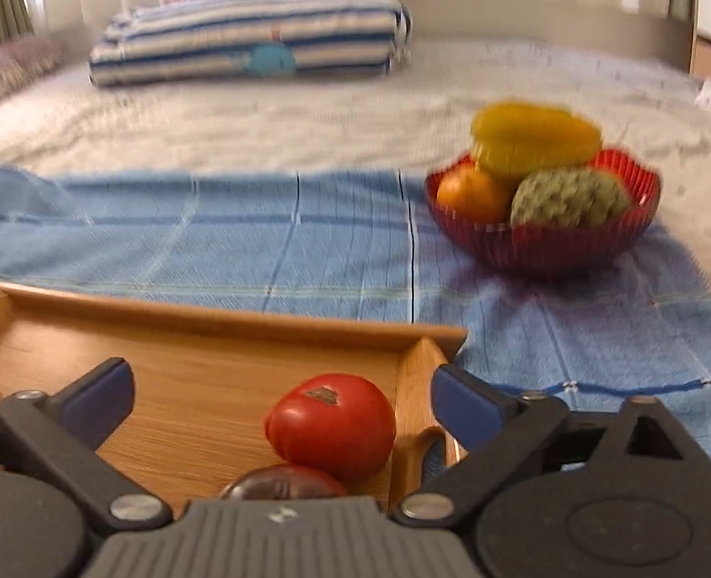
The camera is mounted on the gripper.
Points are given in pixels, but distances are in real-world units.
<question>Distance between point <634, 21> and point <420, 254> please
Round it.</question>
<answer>56in</answer>
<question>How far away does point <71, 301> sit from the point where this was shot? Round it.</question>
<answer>13in</answer>
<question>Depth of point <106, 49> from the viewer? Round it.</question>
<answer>37in</answer>
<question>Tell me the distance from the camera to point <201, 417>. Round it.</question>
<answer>11in</answer>
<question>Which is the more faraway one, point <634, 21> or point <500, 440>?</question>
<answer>Point <634, 21></answer>
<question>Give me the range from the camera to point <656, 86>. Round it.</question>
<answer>37in</answer>
